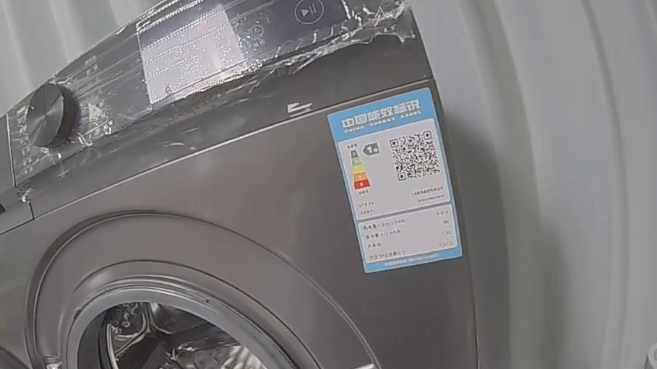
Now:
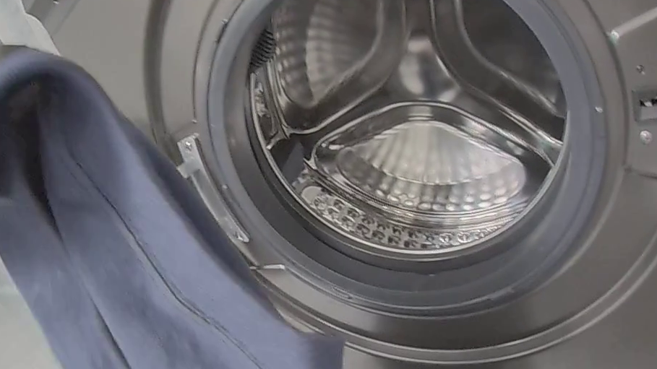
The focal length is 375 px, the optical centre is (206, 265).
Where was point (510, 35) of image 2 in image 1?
hidden
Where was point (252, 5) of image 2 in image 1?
[96, 306]
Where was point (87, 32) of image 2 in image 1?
out of view
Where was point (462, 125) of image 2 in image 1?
hidden
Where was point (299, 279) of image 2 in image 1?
out of view
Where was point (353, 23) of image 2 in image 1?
hidden
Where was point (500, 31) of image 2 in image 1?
hidden
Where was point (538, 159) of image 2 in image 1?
out of view
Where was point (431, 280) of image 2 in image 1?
out of view
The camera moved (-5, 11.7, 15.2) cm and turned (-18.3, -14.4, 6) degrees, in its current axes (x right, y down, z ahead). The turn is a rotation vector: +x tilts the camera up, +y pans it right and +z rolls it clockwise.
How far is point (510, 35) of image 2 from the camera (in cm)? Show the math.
In image 1: hidden, so can't triangulate
Depth by eye ≈ 33.1 cm
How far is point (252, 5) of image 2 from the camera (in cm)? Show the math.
In image 1: (96, 306)
Lens distortion: too large to triangulate
Depth by eye ≈ 24.4 cm
